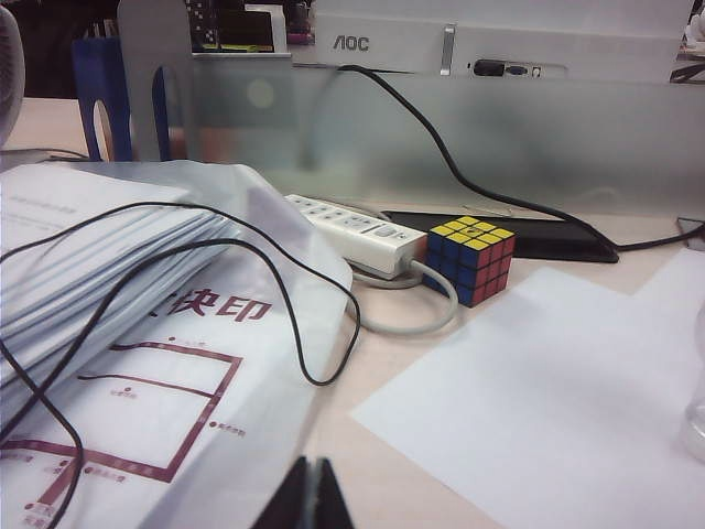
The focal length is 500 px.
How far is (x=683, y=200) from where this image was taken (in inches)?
25.47

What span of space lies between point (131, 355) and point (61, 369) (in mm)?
48

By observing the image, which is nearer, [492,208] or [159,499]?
[159,499]

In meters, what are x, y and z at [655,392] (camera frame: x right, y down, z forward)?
(0.208, 0.090, 0.355)

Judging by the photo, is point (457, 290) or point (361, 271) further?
point (361, 271)

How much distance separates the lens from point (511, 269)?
51.8 cm

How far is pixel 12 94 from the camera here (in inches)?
21.96

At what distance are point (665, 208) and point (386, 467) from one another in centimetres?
56.1

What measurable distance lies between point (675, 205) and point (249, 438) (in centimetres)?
62.0

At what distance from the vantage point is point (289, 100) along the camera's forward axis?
62.8 centimetres

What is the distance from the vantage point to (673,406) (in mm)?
344

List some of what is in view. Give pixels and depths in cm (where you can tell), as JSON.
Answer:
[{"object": "white power strip", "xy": [357, 231], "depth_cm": 48.5}, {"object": "black cable", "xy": [441, 143]}]

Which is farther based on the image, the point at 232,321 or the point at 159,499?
the point at 232,321

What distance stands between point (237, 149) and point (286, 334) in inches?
14.94

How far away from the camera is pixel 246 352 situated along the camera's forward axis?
342 mm

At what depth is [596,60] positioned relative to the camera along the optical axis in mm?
700

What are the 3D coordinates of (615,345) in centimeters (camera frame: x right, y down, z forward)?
(20.4, 6.4, 40.4)

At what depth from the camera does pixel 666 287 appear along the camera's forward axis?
1.613 feet
